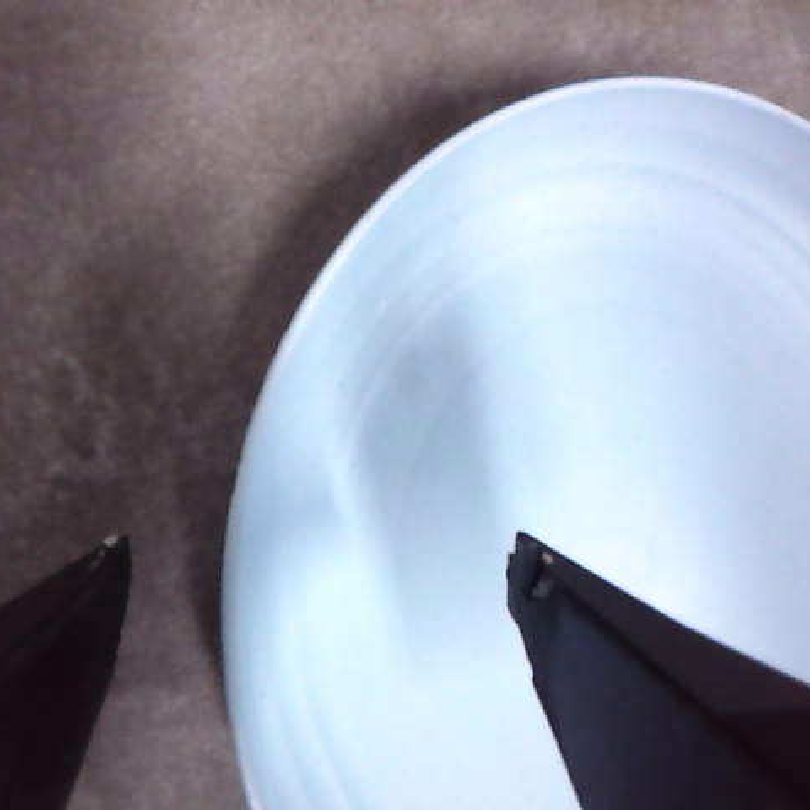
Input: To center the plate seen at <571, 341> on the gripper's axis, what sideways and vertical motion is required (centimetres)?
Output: 5.6 right / 2.5 up
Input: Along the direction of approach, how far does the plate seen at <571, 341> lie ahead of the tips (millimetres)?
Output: 51
